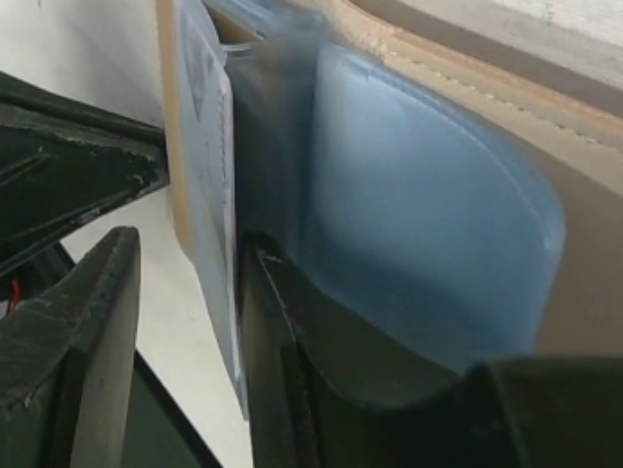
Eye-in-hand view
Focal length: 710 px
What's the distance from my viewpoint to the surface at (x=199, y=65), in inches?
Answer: Approx. 5.8 in.
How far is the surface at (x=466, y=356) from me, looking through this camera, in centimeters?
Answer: Approx. 12.7 cm.
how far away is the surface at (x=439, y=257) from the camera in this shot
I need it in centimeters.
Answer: Approx. 12.5 cm.
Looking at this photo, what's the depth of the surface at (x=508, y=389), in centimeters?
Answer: Approx. 3.6 cm.
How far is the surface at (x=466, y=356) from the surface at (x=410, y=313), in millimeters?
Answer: Approx. 12 mm.
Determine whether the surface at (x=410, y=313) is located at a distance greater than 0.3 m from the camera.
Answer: No.
